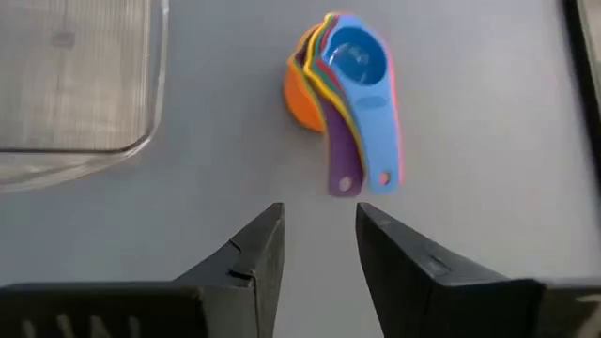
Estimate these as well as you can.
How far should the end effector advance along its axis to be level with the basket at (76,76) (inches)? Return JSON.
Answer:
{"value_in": 5}
